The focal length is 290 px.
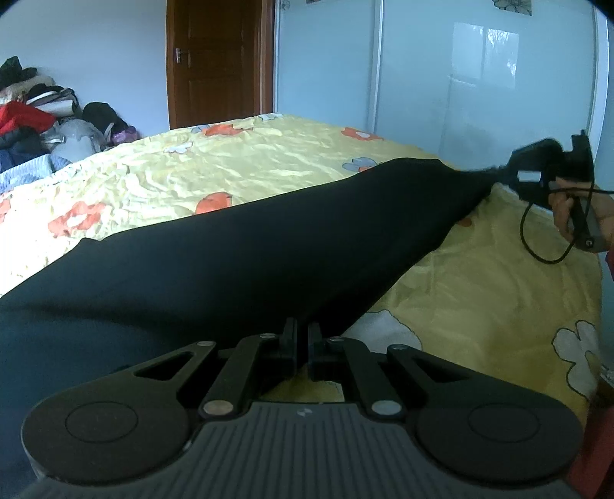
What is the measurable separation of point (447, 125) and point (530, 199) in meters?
0.599

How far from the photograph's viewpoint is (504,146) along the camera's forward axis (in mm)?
663

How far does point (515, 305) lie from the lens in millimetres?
200

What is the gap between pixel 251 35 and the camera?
1.941 m

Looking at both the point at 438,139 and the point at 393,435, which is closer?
the point at 393,435

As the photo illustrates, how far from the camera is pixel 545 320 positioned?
18.3 centimetres

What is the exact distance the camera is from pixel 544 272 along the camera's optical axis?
239mm

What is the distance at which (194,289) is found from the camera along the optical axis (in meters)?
0.184

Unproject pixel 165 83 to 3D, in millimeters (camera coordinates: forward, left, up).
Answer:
(1874, 1174, 1482)

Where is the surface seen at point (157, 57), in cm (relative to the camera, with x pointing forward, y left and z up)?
(170.0, 121.3, 167.3)

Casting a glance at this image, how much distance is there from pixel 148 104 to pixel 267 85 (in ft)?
4.074

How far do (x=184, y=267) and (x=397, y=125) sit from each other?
1000mm

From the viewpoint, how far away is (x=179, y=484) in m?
0.035

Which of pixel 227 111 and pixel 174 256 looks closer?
pixel 174 256

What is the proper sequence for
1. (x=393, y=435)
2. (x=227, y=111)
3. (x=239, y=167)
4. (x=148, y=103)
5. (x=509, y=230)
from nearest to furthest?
(x=393, y=435) → (x=509, y=230) → (x=239, y=167) → (x=148, y=103) → (x=227, y=111)

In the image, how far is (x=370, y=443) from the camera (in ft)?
0.159

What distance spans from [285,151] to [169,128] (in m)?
2.211

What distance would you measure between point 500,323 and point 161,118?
103.03 inches

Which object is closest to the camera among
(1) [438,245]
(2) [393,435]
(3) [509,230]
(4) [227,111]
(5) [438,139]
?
(2) [393,435]

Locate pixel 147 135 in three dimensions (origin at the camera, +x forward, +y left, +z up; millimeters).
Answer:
(2008, 1332, 1051)

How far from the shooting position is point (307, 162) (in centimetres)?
44.1

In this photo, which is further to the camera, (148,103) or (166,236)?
(148,103)

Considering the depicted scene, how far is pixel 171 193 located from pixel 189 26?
7.795ft
